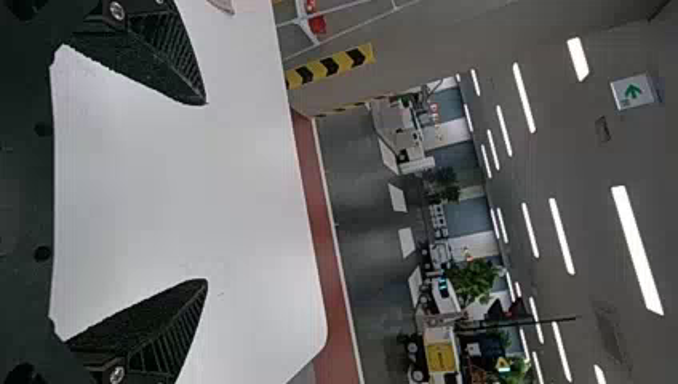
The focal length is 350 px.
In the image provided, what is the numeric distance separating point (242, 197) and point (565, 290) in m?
7.443

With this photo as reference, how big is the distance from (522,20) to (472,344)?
34.286ft

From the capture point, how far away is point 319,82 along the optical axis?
8.390 feet

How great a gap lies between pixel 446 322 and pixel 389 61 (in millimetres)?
5347

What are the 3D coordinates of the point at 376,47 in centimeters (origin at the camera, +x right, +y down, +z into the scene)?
(21.4, -94.7, 228.9)

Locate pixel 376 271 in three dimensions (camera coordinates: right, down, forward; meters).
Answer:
(0.412, 1.029, 4.432)

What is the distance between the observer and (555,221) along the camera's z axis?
5885mm

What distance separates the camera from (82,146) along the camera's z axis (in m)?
0.260

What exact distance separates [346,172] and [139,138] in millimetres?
3800

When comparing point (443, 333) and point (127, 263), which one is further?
point (443, 333)

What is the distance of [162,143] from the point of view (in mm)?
338

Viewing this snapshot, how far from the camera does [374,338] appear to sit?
3660 millimetres

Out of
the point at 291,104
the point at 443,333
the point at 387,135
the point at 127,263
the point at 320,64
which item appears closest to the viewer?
the point at 127,263

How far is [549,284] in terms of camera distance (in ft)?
24.407

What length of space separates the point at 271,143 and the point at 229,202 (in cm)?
16.8

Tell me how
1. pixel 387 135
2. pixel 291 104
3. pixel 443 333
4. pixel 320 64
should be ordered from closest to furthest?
pixel 320 64
pixel 291 104
pixel 443 333
pixel 387 135

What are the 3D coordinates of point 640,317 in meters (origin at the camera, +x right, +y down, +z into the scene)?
(3.193, 1.370, 3.712)

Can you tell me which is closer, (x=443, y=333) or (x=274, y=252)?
(x=274, y=252)

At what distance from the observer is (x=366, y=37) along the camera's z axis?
231.0cm

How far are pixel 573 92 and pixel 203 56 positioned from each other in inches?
187.15

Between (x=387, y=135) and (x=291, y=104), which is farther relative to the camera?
(x=387, y=135)

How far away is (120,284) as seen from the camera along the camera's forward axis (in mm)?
265

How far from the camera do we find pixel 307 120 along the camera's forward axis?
126.87 inches
